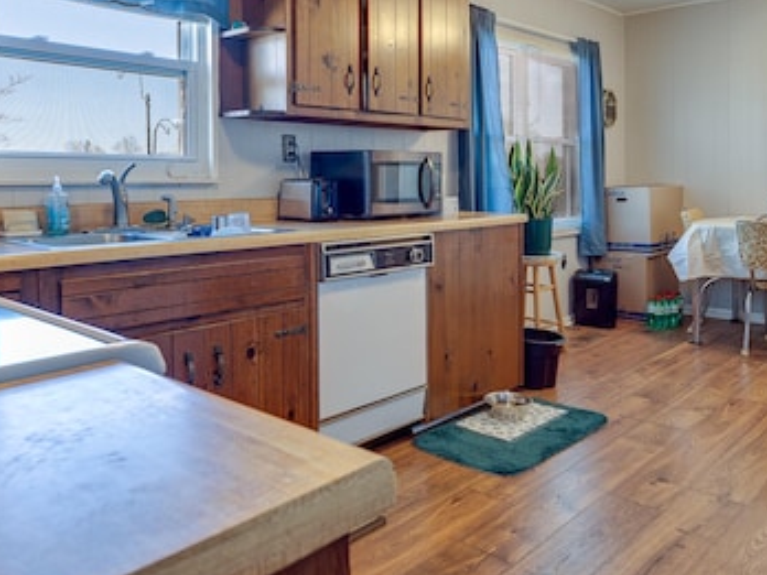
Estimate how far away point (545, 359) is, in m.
3.666
